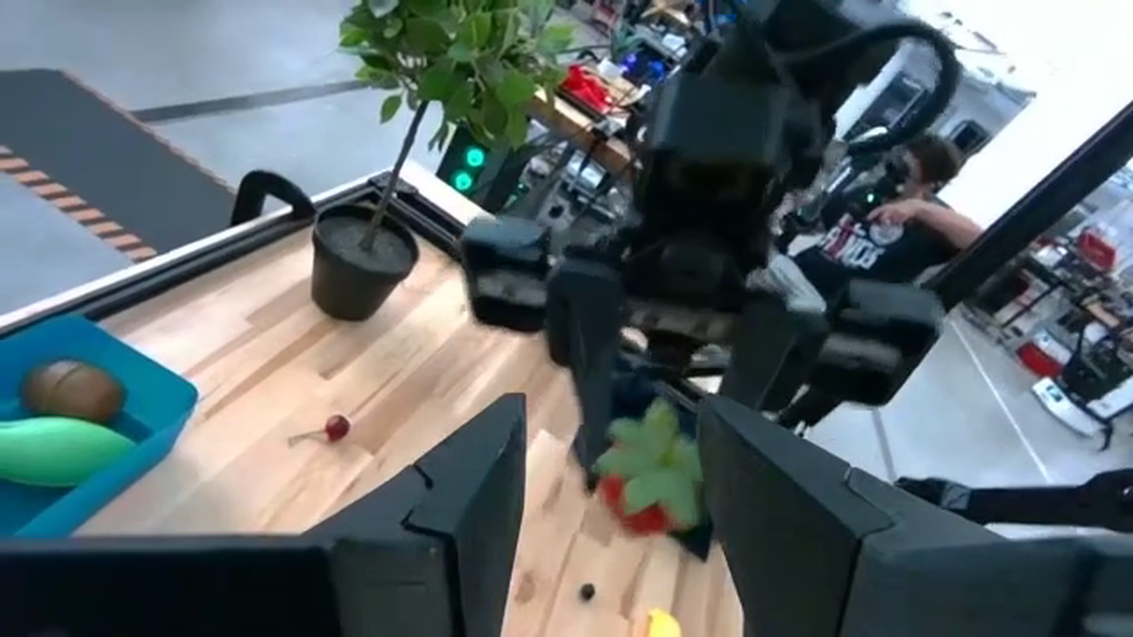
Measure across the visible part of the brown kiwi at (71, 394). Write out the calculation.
True span ≈ 4.2 cm
Edge pixels: (69, 416), (76, 362)
Span in pixels = √((76 - 69)² + (416 - 362)²) = 54 px
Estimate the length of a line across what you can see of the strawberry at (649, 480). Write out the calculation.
True span ≈ 3.4 cm
Edge pixels: (640, 419), (657, 531)
Span in pixels = √((657 - 640)² + (531 - 419)²) = 113 px
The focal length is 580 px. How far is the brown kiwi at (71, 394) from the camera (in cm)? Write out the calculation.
Distance from the camera = focal length × true span / span in pixels = 580 × 4.2 / 54 = 45.1 cm
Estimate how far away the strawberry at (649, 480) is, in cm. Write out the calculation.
Distance from the camera = focal length × true span / span in pixels = 580 × 3.4 / 113 = 17.5 cm
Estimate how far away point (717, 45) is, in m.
0.241
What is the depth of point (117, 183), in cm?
179.9
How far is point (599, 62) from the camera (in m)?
2.402
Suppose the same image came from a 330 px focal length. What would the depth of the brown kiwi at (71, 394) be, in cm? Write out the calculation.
Distance from the camera = focal length × true span / span in pixels = 330 × 4.2 / 54 = 25.7 cm
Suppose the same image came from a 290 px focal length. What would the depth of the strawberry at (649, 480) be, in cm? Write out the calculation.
Distance from the camera = focal length × true span / span in pixels = 290 × 3.4 / 113 = 8.7 cm
